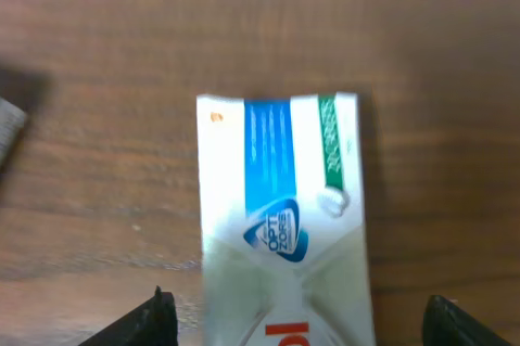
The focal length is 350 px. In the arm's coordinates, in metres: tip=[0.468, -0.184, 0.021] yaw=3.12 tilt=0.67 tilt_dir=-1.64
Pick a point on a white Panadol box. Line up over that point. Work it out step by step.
White Panadol box: pixel (291, 330)
Spot straight below the gripper: (297, 322)
Gap right in the picture: about -0.002 m
Gap up in the picture: about -0.001 m
Picture right, in the arm's axes = (cos(yaw), sin(yaw)) = (cos(3.12), sin(3.12)) = (-1.000, 0.022)
Picture up, in the arm's axes = (-sin(yaw), cos(yaw)) = (-0.022, -1.000)
Move = gap right * picture right + gap up * picture up = -0.002 * (-1.000, 0.022) + (-0.001) * (-0.022, -1.000) = (0.002, 0.001) m
New position = tip + move = (0.468, -0.184) + (0.002, 0.001) = (0.470, -0.183) m
Length of the move = sqrt(0.002^2 + 0.001^2) = 0.002 m
Lined up already (within 0.02 m)? 0.002 < 0.02, so yes
